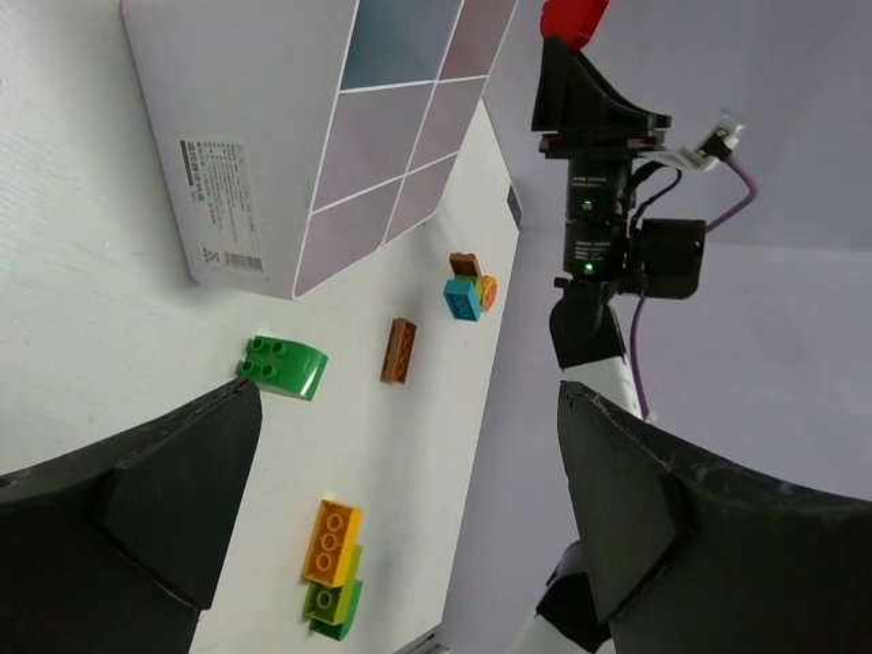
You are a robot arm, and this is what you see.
**Question:** What is the camera-frame offset (left/right, up/down, forward/back) of the green brick at pixel (329, 605) relative to the green lego at pixel (282, 367)? In millimeters, please.
**Answer:** 8mm to the right, then 209mm down, then 111mm forward

**Question:** Should the brown lego at pixel (398, 357) go down or up in the frame in order to reach the green brick at pixel (329, 605)?
**Answer:** Down

**Question:** Should the gripper translate right or left in the image frame to increase separation from the brown lego at pixel (398, 357)?
**Answer:** Right

**Question:** Will the fingertips stop short of the brown lego at pixel (398, 357) if the gripper is pushed forward 390mm?
**Answer:** No

